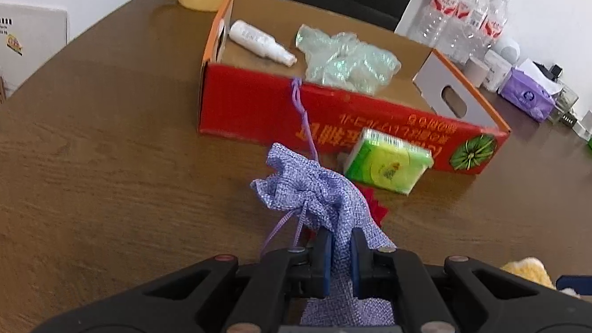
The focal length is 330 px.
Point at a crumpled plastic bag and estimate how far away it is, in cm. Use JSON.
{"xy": [348, 59], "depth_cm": 38.9}
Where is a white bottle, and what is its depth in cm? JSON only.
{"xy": [260, 39], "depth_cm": 39.8}
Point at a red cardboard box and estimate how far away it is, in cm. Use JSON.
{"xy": [327, 117], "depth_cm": 28.1}
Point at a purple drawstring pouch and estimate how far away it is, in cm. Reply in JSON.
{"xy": [318, 192], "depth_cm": 15.3}
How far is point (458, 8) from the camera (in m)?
0.716
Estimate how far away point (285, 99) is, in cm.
26.0
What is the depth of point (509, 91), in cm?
71.3
